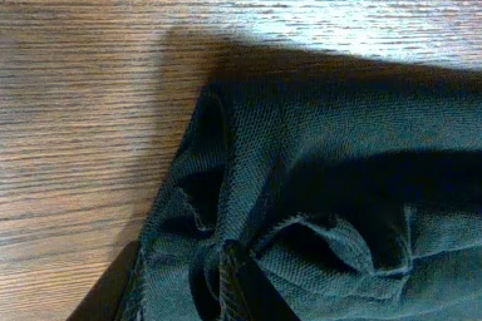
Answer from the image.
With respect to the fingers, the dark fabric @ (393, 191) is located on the right.
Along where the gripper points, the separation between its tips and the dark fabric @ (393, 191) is 36 mm.
